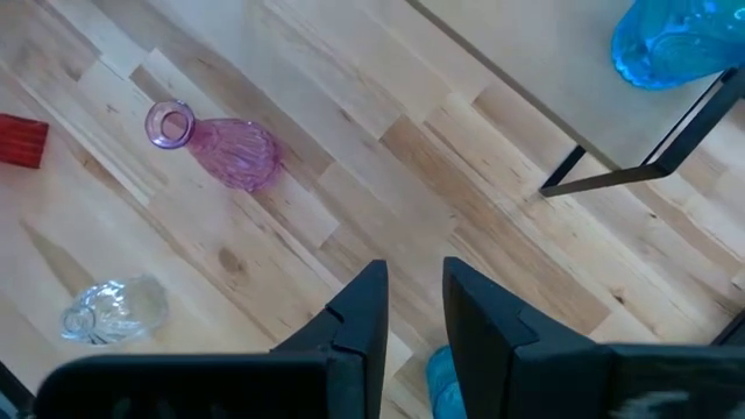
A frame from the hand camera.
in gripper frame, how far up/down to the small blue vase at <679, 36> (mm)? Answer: 70 mm up
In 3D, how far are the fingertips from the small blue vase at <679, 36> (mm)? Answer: approx. 181 mm
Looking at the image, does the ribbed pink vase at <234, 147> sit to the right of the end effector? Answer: no
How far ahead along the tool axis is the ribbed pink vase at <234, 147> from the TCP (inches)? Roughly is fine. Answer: approx. 9 in
